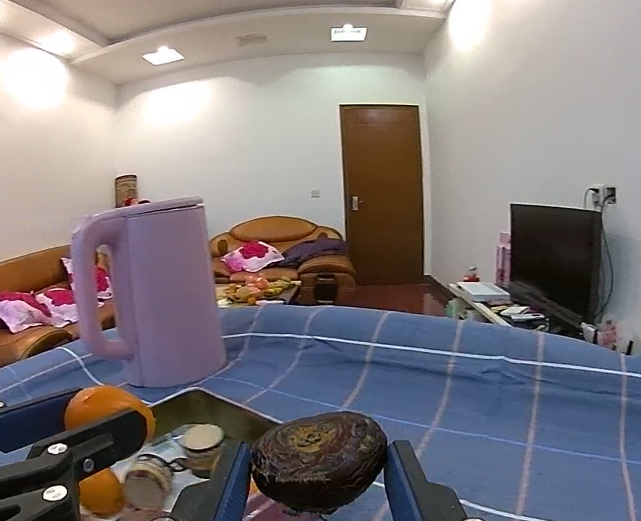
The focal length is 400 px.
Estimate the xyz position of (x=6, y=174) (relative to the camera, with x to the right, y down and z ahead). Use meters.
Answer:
(-2.468, -0.849, 2.477)

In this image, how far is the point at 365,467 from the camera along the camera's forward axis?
3.98 inches

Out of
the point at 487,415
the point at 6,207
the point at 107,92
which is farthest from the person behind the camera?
the point at 107,92

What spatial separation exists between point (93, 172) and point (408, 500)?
4.60m

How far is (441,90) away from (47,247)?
391.3cm

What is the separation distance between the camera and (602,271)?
1.38 m

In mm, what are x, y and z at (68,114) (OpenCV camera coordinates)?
(-2471, -1619, 3317)

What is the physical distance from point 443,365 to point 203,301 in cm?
27.9

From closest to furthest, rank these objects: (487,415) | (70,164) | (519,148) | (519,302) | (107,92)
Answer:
(487,415)
(519,302)
(519,148)
(70,164)
(107,92)

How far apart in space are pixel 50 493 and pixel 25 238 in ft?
11.62

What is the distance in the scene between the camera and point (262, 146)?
14.143 feet

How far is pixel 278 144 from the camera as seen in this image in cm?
430.9

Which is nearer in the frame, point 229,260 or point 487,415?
point 487,415

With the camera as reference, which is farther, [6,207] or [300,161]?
[300,161]

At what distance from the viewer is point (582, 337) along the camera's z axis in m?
1.26

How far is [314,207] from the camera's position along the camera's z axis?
14.380 feet

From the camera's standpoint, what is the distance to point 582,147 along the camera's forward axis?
1.51m

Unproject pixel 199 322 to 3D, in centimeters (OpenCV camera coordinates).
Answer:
(-14.3, 7.0, 45.7)

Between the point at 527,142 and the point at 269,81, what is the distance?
10.121 feet

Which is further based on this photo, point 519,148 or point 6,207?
point 6,207

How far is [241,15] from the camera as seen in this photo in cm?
321.9

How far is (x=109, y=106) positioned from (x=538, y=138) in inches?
173.35

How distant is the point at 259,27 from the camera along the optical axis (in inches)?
137.76
